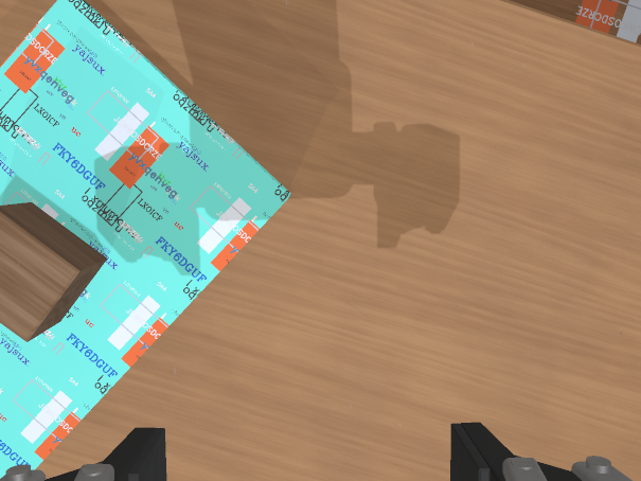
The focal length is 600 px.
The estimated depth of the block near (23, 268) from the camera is 0.235 metres.
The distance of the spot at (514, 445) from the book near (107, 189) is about 0.239 metres.
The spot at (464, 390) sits 0.311 metres from the camera.
